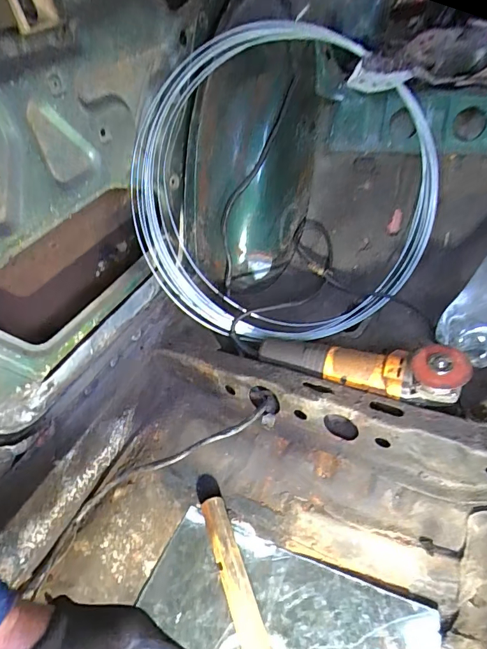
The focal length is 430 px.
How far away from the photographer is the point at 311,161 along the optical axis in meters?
0.775

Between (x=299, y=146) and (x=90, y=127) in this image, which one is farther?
(x=299, y=146)

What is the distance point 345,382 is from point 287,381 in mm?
77

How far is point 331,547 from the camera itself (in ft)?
1.761

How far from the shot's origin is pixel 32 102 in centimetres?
45.4

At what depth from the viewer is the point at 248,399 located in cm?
62.0

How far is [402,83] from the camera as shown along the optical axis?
70.0 centimetres

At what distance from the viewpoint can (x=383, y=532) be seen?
0.522 meters

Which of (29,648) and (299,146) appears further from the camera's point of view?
(299,146)

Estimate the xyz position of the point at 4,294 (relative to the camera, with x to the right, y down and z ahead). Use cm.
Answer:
(-32.7, -4.1, 59.2)

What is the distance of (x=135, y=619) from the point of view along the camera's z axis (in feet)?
1.057

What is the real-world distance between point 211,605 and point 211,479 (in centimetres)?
15.2

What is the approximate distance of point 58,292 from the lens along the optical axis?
0.648 meters

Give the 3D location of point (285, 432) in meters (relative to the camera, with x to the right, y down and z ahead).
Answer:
(0.059, 0.153, 0.611)

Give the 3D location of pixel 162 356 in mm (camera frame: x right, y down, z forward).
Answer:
(-124, 49, 662)

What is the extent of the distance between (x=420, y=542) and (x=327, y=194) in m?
0.572

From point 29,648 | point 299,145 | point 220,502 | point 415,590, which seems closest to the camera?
point 29,648

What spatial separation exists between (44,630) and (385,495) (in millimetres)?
397

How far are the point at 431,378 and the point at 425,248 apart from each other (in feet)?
1.002

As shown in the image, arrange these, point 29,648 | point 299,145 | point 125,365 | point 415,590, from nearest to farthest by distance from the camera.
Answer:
point 29,648, point 415,590, point 125,365, point 299,145

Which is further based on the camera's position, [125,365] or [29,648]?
[125,365]

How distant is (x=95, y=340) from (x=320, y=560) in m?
0.411

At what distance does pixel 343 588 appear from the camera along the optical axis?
499 mm
